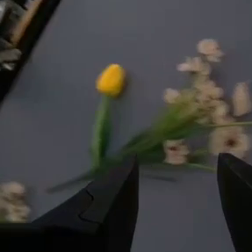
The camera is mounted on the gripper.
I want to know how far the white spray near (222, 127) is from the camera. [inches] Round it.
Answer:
Approximately 11 inches.
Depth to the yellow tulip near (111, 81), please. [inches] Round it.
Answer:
About 15 inches.
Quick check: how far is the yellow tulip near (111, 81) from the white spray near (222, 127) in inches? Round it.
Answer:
Around 7 inches.
